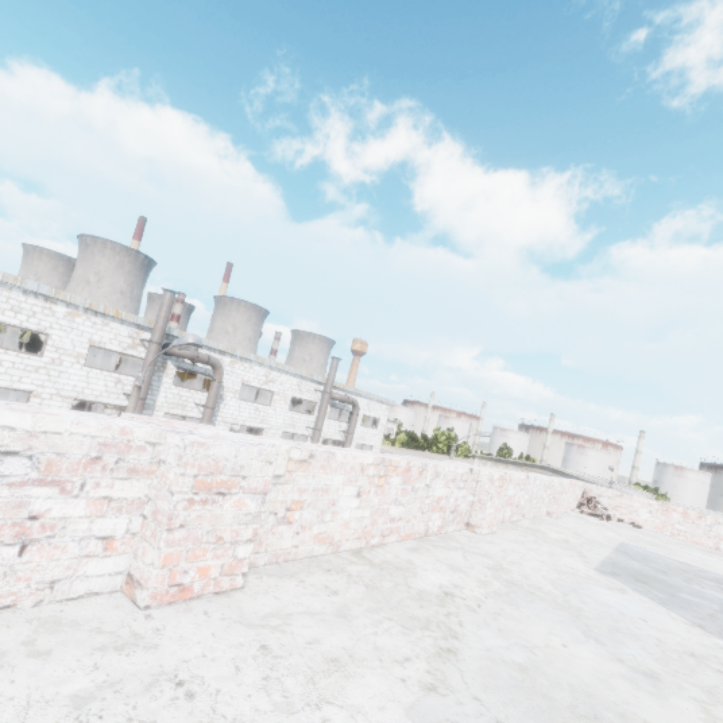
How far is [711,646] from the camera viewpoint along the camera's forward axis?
11.4 feet

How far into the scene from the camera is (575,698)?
2140 mm

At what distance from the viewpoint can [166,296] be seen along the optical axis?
20.8 meters

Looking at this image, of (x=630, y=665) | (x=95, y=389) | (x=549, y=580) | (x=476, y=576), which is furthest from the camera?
(x=95, y=389)

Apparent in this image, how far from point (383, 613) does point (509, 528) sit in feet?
15.3

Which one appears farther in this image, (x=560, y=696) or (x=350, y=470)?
(x=350, y=470)

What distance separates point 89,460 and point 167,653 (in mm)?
866

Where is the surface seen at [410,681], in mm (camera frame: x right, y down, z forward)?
(219, 1462, 1899)

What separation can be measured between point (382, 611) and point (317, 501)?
87cm

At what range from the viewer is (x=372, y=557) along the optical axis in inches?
138

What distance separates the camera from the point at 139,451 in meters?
2.00

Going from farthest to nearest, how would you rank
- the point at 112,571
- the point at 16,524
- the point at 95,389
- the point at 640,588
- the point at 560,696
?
the point at 95,389 > the point at 640,588 > the point at 560,696 > the point at 112,571 > the point at 16,524

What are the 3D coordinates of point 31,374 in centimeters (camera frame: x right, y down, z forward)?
(-1396, 65, 1760)

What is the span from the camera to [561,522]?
871cm

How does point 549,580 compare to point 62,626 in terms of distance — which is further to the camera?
point 549,580

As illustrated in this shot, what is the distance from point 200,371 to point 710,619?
2349 cm

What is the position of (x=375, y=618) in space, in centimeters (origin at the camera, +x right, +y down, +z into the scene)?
(8, 150, 243)

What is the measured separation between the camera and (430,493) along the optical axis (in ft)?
15.1

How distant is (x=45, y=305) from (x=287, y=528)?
20.0 m

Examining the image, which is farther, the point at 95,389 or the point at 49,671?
the point at 95,389

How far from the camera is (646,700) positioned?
231 centimetres

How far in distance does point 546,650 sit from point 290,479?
6.20ft

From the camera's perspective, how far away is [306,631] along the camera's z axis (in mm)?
2086
